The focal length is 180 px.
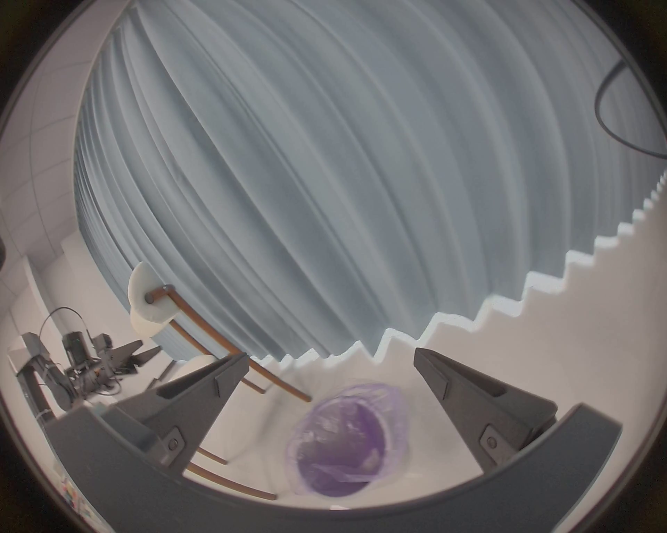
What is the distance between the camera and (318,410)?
363mm

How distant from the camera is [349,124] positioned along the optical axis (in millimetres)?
379

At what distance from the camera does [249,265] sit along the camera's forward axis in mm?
591

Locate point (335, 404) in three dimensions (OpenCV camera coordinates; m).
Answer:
(0.007, 0.321, 0.359)

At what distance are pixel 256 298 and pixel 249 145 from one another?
58.1cm

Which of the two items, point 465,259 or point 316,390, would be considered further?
point 316,390

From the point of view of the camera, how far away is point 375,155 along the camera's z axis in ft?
1.317

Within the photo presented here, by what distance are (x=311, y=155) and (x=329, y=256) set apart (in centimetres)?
30.3

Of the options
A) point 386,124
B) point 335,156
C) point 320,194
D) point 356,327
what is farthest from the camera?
point 356,327

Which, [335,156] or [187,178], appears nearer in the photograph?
[335,156]

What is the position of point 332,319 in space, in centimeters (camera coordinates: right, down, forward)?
(0.2, 21.2, 71.3)

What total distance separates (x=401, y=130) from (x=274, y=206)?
36.3 cm

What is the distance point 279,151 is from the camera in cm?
45.8

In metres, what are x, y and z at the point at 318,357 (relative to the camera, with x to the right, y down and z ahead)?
(-0.068, 0.459, 0.853)

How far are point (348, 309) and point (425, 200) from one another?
0.405 m

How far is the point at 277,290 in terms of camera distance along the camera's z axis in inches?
24.60

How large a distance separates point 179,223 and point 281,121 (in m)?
0.575

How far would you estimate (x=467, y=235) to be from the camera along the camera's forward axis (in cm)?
40.9

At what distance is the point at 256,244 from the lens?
569 millimetres

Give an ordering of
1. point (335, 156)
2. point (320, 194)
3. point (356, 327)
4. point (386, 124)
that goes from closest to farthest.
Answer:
point (386, 124), point (335, 156), point (320, 194), point (356, 327)

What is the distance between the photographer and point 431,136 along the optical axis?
31.9cm

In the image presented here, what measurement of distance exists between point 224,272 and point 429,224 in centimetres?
75.6
